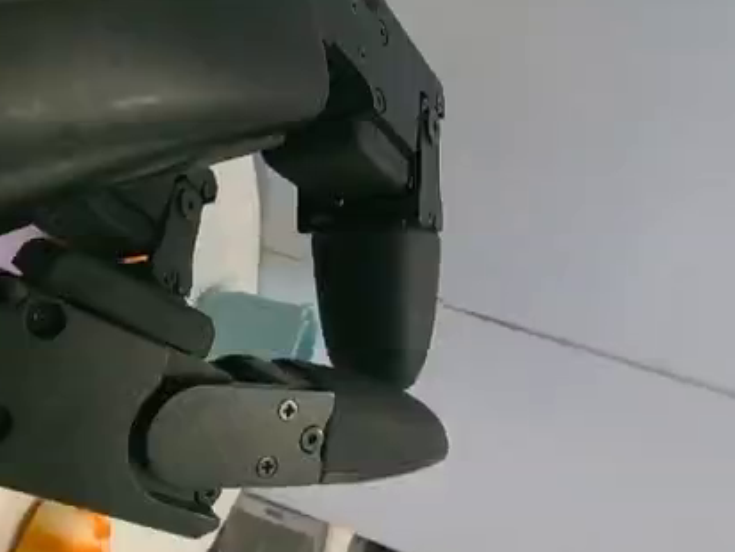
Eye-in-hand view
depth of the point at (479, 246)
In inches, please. That's 21.8 in.
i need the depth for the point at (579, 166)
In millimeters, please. About 498 mm.
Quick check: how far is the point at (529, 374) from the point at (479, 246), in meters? ~0.118 m
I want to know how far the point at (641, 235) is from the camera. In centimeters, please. About 50.0 cm.
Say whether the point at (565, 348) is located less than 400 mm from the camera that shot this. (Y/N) N
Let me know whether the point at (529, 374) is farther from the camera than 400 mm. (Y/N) Y
